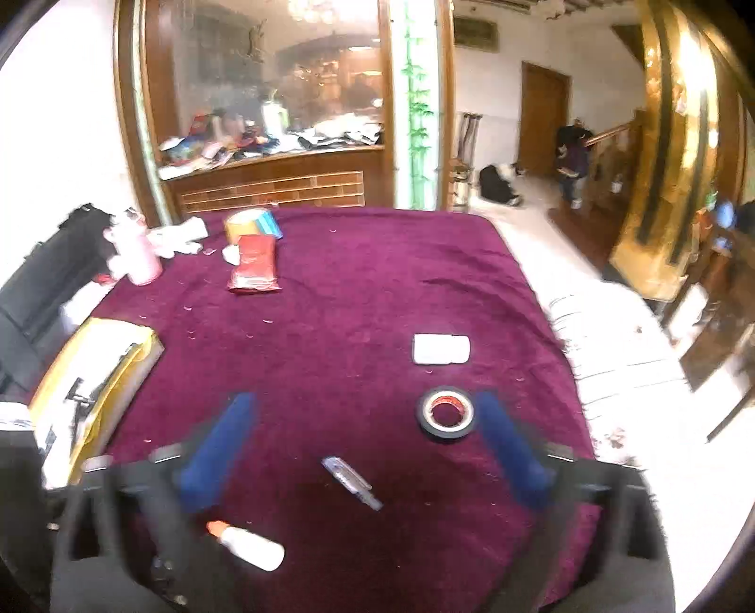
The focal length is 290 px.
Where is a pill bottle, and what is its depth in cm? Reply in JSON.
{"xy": [441, 349], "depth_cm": 30.9}
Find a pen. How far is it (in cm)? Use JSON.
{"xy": [352, 482], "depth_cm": 22.2}
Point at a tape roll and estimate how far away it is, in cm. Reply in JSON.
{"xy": [446, 414], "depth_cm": 27.2}
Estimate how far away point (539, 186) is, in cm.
349.0
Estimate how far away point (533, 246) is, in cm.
212.3
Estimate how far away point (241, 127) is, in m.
1.159
